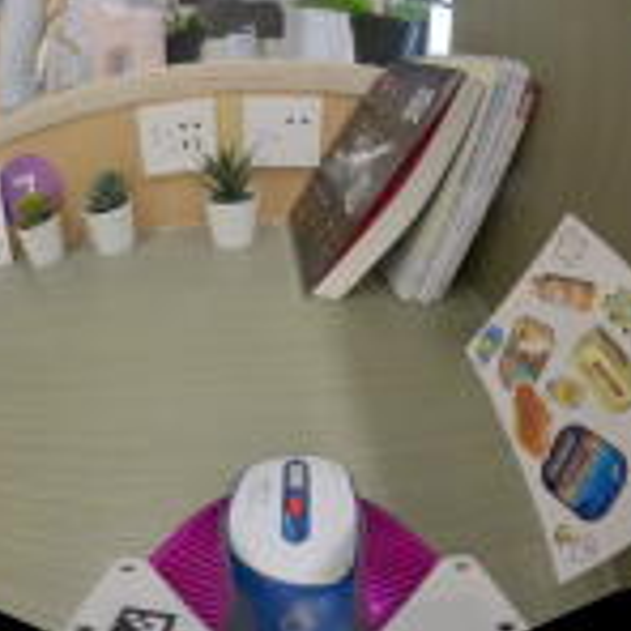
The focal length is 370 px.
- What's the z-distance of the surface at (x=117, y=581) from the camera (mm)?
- 72 millimetres.
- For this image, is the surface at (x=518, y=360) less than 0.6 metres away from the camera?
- Yes.
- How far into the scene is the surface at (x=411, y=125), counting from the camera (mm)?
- 266 millimetres.
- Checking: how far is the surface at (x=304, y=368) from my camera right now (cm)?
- 27 centimetres.
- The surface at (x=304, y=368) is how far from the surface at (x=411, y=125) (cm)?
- 21 centimetres.
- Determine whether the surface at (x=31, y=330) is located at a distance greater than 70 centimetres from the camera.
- No.
